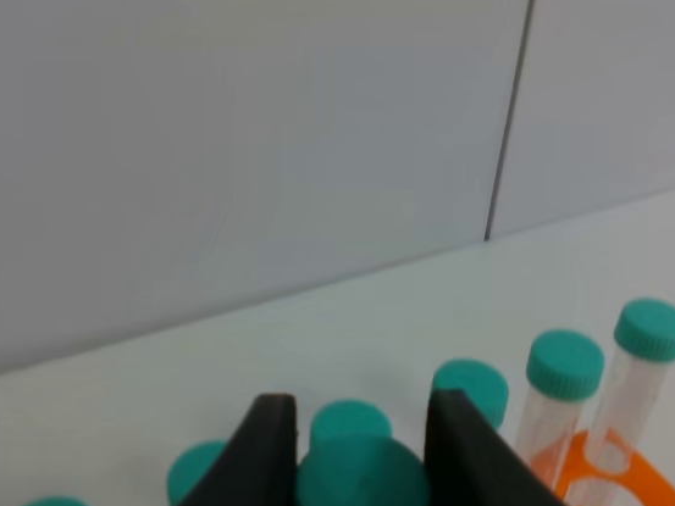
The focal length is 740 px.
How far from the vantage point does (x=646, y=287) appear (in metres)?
0.445

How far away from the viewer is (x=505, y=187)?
1.523 ft

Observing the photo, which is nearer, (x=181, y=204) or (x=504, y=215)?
(x=181, y=204)

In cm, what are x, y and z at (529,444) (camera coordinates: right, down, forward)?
(6.0, 6.0, 23.2)

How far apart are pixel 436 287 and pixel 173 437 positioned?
0.181m

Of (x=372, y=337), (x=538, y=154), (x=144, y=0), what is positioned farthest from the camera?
(x=538, y=154)

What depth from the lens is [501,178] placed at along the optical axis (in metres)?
0.457

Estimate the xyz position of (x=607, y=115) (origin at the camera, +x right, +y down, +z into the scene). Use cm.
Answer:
(17.2, -8.8, 47.5)

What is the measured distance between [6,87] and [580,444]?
0.255 m

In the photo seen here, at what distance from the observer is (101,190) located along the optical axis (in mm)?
334

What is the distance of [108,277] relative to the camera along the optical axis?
14.14 inches

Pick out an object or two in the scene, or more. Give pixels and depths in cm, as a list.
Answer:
- test tube (360, 496): 10.5 cm

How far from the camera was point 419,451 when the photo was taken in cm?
32.5

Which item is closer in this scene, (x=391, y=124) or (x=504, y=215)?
(x=391, y=124)

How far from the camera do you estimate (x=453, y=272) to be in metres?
0.449

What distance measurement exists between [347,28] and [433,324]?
162 millimetres

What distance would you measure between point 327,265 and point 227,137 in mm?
108

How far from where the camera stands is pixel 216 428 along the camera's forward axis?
1.086ft
